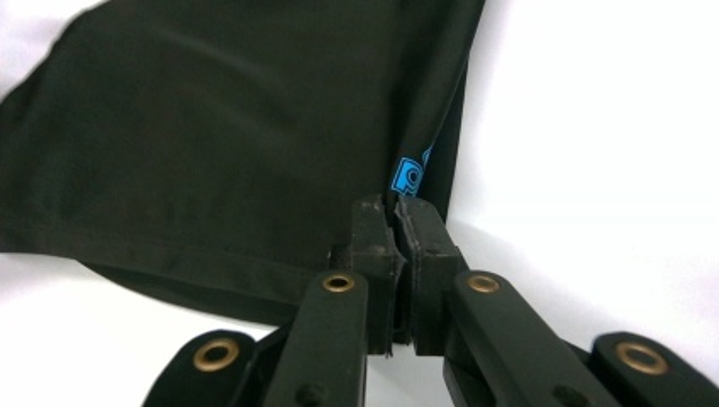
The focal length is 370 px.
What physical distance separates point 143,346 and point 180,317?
26 mm

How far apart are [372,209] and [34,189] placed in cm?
16.1

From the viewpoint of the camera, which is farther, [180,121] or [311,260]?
[180,121]

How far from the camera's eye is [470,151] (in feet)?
0.467

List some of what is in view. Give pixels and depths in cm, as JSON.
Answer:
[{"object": "blue label", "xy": [409, 173], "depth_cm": 12.2}]

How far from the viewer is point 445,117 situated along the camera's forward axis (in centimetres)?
13.6

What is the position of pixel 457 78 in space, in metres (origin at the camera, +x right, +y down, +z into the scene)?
(0.038, -0.048, 0.142)

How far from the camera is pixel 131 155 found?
16.4cm

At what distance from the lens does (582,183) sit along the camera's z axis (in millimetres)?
133

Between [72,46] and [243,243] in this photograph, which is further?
[72,46]

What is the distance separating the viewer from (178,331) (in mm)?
126

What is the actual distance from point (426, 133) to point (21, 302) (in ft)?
0.596

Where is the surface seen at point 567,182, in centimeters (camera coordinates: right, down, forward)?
(7.6, -0.7, 13.4)

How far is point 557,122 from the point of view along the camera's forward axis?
0.145m

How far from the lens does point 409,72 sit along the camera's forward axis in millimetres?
152

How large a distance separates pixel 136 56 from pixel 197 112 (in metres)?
0.046

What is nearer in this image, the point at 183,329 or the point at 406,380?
the point at 406,380

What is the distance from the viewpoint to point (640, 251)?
4.69 inches
